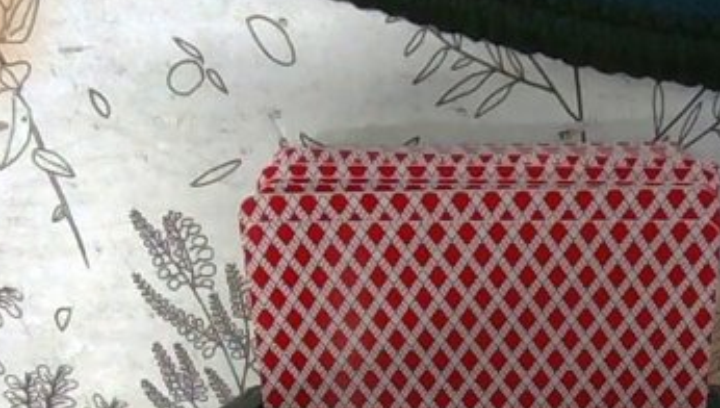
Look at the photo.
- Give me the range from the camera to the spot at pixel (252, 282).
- The estimated depth of the spot at pixel (252, 282) from the camera is 127 millimetres.
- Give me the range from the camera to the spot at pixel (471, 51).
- The estimated depth of the spot at pixel (471, 51) from the camera is 130 millimetres.
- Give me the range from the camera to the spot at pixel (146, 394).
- The estimated depth of the spot at pixel (146, 394) from the camera is 153 millimetres.
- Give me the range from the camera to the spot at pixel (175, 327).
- The estimated depth of the spot at pixel (175, 327) from the camera is 149 millimetres.
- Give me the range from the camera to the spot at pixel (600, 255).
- The estimated depth of the spot at pixel (600, 255) from the camera is 118 millimetres.
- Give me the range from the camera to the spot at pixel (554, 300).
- The estimated depth of the spot at pixel (554, 300) from the camera is 121 millimetres.
